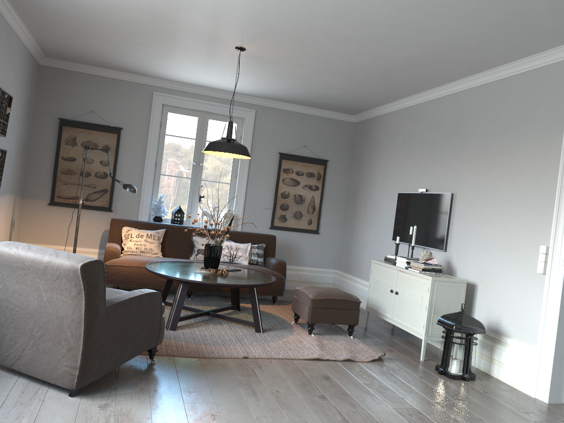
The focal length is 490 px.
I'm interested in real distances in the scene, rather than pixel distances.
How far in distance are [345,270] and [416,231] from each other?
226cm

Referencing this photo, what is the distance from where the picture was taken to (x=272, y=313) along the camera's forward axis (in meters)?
5.49

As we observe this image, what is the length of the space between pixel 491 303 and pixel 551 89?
1882 mm

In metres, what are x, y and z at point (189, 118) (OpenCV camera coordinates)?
(-1.30, -1.27, 6.87)

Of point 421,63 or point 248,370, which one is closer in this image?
point 248,370

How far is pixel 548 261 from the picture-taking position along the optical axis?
3.76m

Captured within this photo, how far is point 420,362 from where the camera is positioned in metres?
4.33

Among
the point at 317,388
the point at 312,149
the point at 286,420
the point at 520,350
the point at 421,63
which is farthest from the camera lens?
the point at 312,149

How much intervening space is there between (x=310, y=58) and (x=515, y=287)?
286cm

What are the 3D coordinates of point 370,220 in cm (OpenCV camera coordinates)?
(122, 16, 672)

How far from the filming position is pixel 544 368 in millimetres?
3706

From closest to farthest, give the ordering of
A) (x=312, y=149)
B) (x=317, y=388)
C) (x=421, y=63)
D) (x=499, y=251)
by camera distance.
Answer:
(x=317, y=388), (x=499, y=251), (x=421, y=63), (x=312, y=149)

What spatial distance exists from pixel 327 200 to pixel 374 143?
3.79ft

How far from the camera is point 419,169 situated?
570cm

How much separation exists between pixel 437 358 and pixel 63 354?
10.7ft

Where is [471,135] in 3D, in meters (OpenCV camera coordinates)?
(1.89, -0.73, 4.88)

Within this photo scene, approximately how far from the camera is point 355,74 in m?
5.27

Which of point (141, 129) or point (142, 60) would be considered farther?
point (141, 129)

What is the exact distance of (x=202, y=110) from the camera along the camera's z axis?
690 cm

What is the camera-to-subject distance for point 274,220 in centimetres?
721

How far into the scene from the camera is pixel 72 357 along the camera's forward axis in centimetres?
277

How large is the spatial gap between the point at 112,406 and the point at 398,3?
3.18 meters
